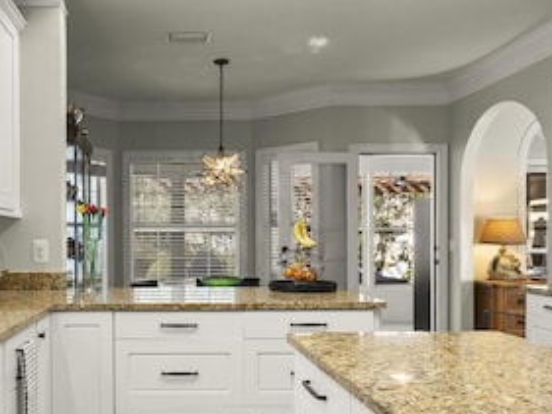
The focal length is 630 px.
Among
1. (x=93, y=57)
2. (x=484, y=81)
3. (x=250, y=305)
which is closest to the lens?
(x=250, y=305)

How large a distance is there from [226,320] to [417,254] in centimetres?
409

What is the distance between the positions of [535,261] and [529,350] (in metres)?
5.53

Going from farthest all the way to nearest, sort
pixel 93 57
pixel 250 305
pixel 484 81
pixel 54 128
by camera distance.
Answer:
pixel 484 81, pixel 93 57, pixel 54 128, pixel 250 305

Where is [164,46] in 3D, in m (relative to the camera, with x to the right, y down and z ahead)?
(-0.85, -1.20, 4.76)

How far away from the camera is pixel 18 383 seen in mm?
2092

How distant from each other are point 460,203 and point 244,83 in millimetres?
2278

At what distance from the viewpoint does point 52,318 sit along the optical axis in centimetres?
276

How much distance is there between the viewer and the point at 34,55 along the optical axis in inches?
136

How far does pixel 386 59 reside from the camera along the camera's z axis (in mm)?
5504

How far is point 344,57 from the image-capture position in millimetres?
5403

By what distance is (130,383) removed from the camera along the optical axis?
2.85 metres

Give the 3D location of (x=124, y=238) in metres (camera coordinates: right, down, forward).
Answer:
(-1.60, 0.33, 6.51)

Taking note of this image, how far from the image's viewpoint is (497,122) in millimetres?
6491

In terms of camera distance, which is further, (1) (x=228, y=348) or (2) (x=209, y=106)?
(2) (x=209, y=106)

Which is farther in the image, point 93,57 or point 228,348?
point 93,57

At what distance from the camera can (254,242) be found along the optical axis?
6748 mm

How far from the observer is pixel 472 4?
4380mm

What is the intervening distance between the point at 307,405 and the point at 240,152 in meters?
5.28

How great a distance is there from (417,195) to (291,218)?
1.29 meters

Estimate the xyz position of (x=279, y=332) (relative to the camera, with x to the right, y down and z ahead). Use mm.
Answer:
(9, 594, 2991)

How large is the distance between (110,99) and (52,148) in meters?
3.12

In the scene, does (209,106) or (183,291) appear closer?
(183,291)
